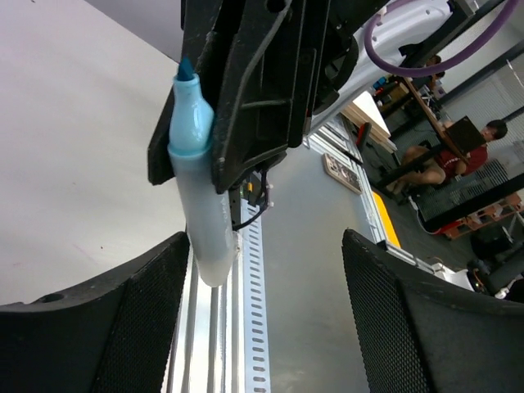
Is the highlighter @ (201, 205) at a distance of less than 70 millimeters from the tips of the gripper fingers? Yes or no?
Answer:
Yes.
